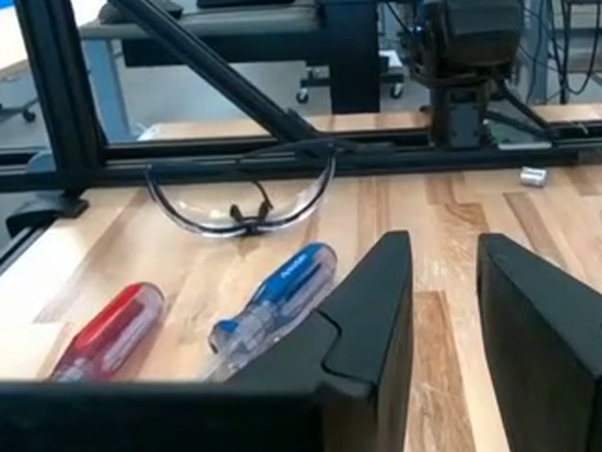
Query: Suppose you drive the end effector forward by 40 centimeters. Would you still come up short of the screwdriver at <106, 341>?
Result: No
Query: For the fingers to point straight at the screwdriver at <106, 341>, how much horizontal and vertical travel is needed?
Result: 16.5 centimeters to the left, 15.1 centimeters down
